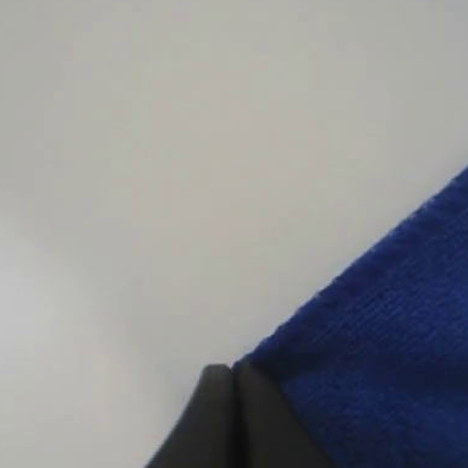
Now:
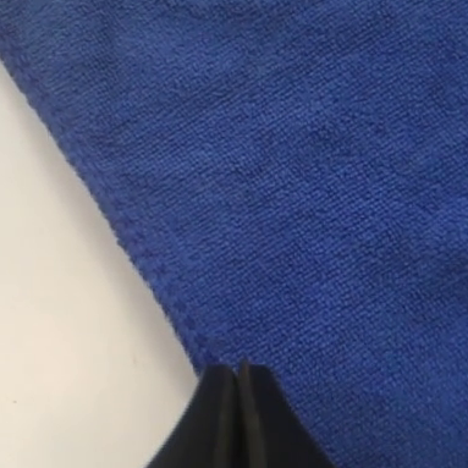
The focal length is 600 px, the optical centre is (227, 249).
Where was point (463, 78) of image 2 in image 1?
out of view
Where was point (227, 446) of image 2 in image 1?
on the gripper
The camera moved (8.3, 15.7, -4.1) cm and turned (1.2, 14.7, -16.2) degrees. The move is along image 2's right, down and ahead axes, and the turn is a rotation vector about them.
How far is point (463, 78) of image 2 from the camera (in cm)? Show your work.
In image 1: out of view, so can't triangulate
Estimated depth ≈ 15.3 cm
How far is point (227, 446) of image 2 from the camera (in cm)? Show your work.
In image 1: it moves with the camera, so can't triangulate
Estimated depth ≈ 8.7 cm
